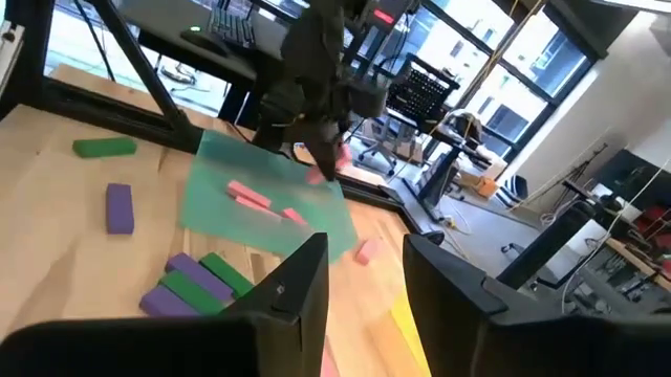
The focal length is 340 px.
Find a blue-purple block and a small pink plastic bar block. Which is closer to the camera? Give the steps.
Blue-purple block: pixel (180, 263), depth ≈ 37.7 cm
Small pink plastic bar block: pixel (238, 190), depth ≈ 54.2 cm
Comparison: 37.7 < 54.2
Closer: blue-purple block
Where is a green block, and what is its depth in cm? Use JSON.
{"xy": [91, 148], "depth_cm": 45.8}
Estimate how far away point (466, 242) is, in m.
3.342
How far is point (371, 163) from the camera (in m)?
3.762
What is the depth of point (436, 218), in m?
3.464
